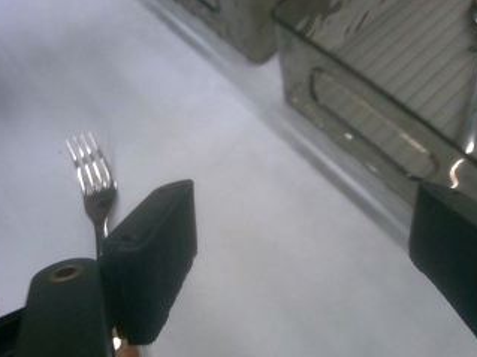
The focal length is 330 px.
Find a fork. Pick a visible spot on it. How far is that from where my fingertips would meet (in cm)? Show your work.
Where the fingertips would meet: pixel (298, 196), depth ≈ 11.2 cm
Fork: pixel (97, 185), depth ≈ 23.1 cm
Ahead = object depth - fingertip depth = 23.1 - 11.2 = 11.9 cm
Right of the fingertips ≈ -13.4 cm
Down from the fingertips ≈ -0.1 cm
Straight-line distance = √(ahead² + right² + down²) = √(11.9² + (-13.4)² + (-0.1)²) = 17.9 cm
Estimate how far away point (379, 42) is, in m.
0.253
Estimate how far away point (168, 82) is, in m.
0.259
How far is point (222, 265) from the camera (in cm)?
20.2
